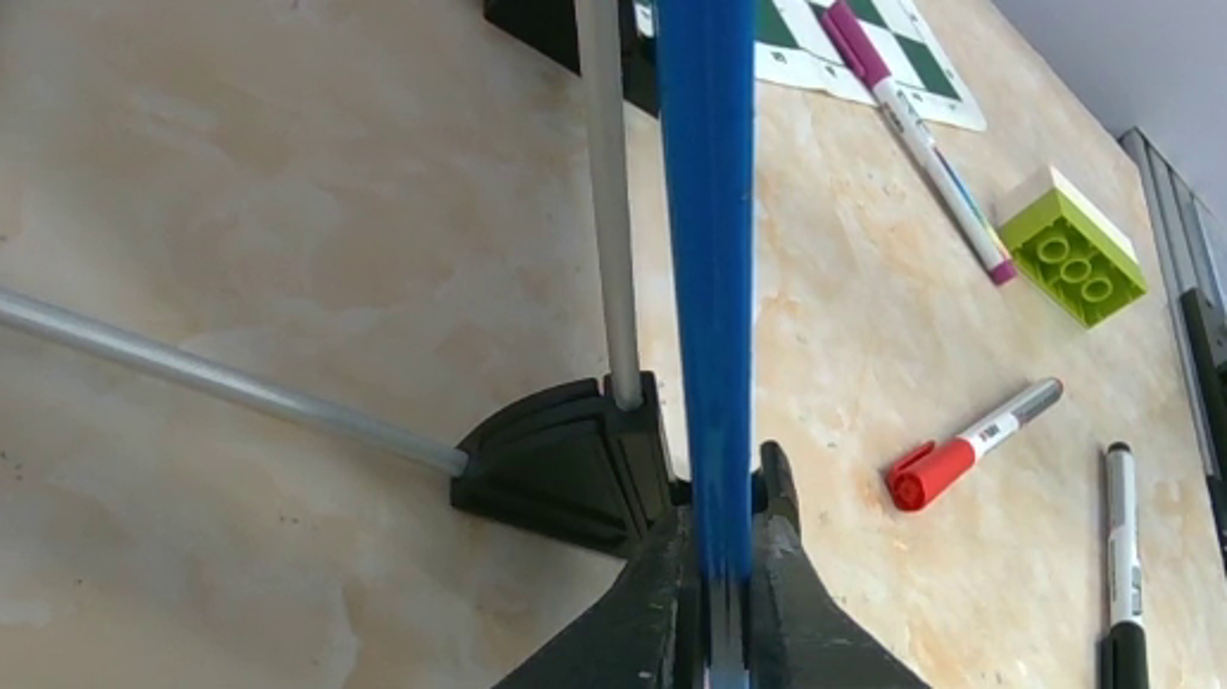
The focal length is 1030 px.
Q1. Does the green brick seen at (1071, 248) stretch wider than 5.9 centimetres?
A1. no

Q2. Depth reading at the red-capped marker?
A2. Estimated at 29.6 centimetres.

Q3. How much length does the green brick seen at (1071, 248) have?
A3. Around 7.4 centimetres long.

